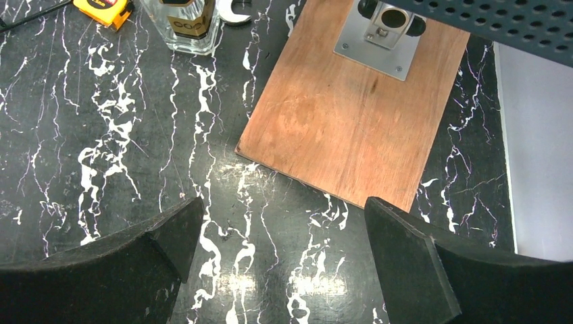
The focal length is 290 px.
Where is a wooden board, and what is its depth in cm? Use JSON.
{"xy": [340, 129], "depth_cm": 36.0}
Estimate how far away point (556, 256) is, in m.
0.364
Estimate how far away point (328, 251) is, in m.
0.348
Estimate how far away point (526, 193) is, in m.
0.374
